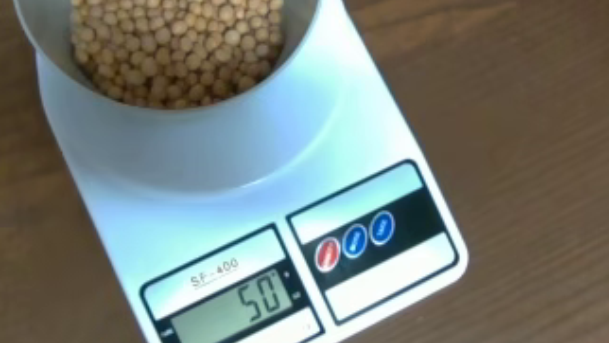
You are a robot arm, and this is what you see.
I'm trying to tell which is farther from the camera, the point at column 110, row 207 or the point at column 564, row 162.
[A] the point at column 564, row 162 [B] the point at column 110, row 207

[A]

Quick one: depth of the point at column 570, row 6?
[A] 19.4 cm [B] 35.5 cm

[B]

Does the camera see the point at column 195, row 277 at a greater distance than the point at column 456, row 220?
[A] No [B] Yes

[A]

